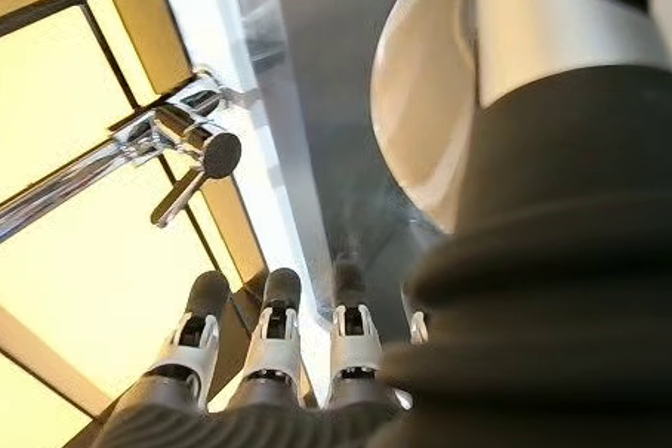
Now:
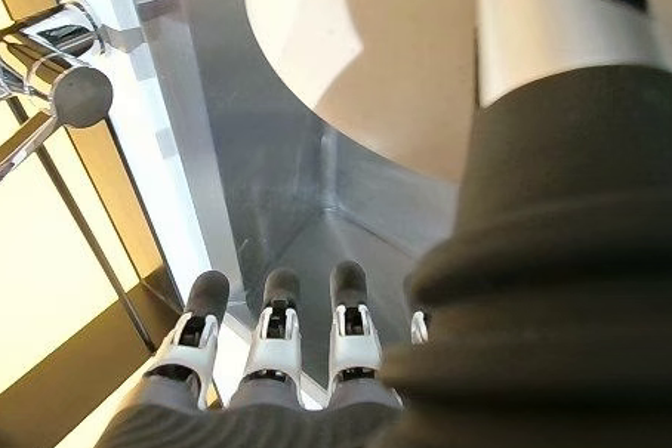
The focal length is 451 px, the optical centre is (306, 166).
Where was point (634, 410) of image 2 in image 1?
on the gripper
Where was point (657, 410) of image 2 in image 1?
on the gripper
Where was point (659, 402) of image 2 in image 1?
on the gripper
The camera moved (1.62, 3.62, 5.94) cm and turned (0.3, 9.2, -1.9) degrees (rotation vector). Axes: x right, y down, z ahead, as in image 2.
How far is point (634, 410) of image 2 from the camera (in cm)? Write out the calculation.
Same point in image 1: it moves with the camera, so can't triangulate
Depth by eye ≈ 4.1 cm
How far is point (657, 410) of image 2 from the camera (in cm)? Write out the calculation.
Same point in image 1: it moves with the camera, so can't triangulate
Depth by eye ≈ 4.1 cm
